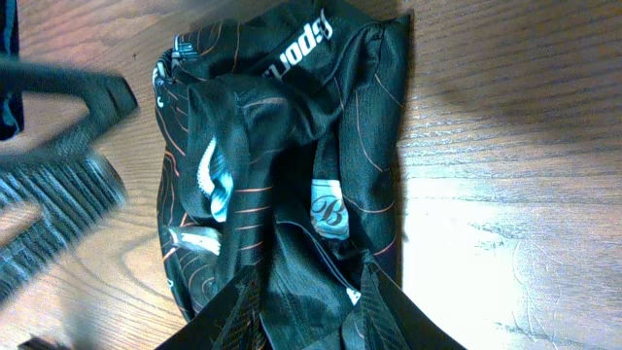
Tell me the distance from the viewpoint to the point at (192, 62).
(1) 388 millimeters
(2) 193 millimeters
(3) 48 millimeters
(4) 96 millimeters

(2) 193 millimeters

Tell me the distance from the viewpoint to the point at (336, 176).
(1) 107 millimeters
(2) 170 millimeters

(2) 170 millimeters

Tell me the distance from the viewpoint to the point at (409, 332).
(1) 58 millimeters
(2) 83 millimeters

(1) 58 millimeters

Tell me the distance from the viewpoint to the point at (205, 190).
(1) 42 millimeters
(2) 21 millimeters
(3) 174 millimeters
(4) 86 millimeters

(3) 174 millimeters

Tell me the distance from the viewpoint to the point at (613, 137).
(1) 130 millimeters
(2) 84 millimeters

(1) 130 millimeters

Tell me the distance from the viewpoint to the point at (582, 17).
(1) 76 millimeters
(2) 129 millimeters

(2) 129 millimeters

